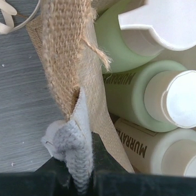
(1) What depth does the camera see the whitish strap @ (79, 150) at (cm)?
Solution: 7.4cm.
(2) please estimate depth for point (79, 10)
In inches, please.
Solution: 3.3in.
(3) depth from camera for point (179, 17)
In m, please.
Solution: 0.134m.
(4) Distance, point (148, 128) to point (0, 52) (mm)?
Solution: 206mm.
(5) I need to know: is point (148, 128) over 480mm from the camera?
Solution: No.
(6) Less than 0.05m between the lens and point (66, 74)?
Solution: No.
